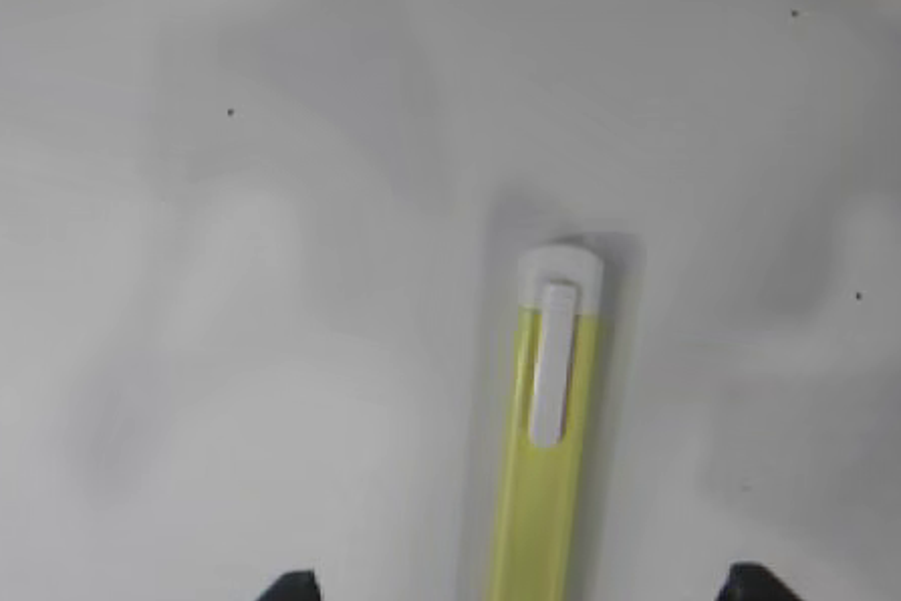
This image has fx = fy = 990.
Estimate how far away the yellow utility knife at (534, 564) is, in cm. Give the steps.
Real size ≈ 1.5 cm
Endpoints: (490, 560), (568, 568)
Apparent size = √((568 - 490)² + (568 - 560)²) = 78 px
Depth = focal length × real size / apparent size = 990 × 1.5 / 78 = 19.0 cm
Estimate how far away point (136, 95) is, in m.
0.188
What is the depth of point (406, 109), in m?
0.186
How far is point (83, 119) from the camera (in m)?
0.189
